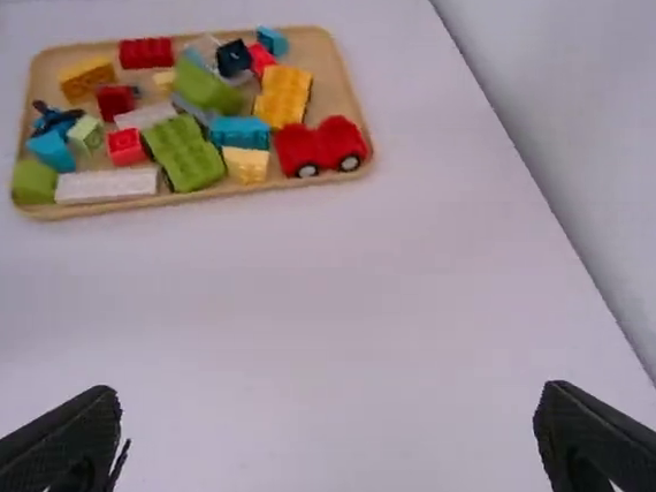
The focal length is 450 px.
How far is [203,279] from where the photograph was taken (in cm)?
42.5

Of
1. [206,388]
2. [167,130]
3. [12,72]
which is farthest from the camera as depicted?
[12,72]

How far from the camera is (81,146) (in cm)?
46.6

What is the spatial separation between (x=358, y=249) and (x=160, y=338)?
0.662ft

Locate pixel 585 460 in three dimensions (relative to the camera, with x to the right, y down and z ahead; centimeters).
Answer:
(4.5, 3.8, 7.9)

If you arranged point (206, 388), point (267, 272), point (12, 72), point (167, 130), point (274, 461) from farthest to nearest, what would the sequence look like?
1. point (12, 72)
2. point (167, 130)
3. point (267, 272)
4. point (206, 388)
5. point (274, 461)

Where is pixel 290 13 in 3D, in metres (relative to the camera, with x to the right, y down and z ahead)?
(-0.055, -0.339, 0.654)

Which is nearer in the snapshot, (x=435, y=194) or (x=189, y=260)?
(x=189, y=260)

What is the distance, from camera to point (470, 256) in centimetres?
45.9

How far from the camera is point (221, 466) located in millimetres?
345

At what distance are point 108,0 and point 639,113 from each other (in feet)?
2.25

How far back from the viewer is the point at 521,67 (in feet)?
1.80

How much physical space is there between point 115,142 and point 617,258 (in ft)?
1.74

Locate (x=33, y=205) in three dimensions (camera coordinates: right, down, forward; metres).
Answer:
(-0.291, -0.040, 0.442)

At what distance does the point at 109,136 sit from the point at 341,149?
0.24 meters

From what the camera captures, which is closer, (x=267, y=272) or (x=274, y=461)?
(x=274, y=461)

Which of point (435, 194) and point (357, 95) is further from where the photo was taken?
point (357, 95)

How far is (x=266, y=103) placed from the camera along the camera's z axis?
512mm

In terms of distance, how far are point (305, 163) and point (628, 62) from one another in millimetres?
315

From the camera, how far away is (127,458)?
0.34 meters

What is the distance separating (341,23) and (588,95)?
355 millimetres

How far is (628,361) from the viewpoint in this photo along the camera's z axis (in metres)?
0.41

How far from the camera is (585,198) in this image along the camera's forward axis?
48.1 cm
